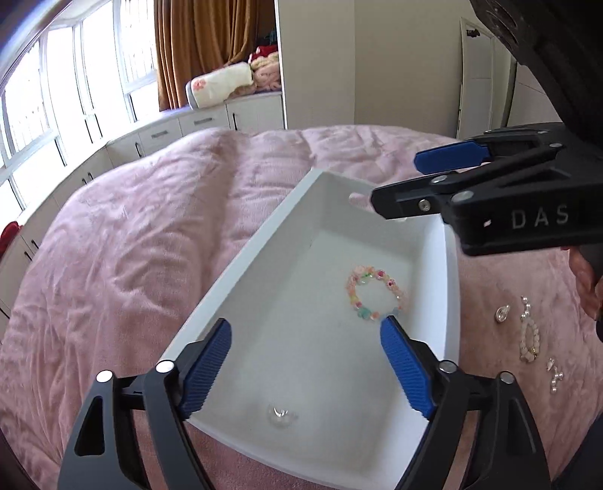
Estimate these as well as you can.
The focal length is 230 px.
the white tray at (241, 264) or point (121, 235) nearer to camera
The white tray at (241, 264)
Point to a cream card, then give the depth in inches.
No cream card in view, so I can't say.
